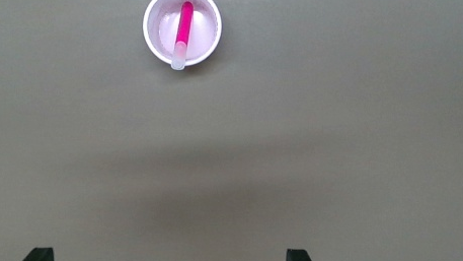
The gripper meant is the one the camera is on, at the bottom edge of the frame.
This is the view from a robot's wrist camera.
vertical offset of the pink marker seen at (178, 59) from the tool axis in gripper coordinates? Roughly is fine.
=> It's 9 cm up in the gripper's frame.
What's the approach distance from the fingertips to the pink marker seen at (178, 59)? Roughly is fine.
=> The pink marker seen at (178, 59): 30 cm.
